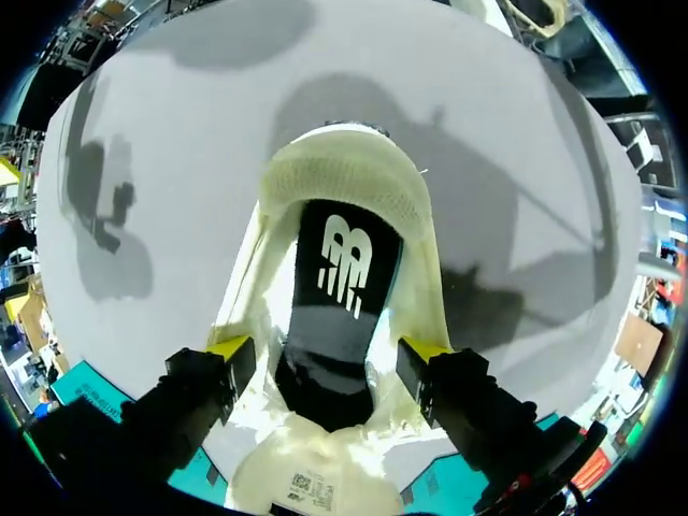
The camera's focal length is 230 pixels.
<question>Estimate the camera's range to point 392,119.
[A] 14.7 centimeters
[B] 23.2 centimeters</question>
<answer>A</answer>
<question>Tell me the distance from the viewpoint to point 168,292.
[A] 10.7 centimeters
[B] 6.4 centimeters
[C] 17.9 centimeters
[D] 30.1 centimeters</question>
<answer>C</answer>
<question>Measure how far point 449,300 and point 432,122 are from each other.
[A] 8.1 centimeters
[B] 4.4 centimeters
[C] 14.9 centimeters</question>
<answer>C</answer>
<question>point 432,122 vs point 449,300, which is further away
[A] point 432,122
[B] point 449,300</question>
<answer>B</answer>
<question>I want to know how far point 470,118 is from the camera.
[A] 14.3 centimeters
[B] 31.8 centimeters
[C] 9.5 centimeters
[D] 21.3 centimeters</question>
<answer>A</answer>
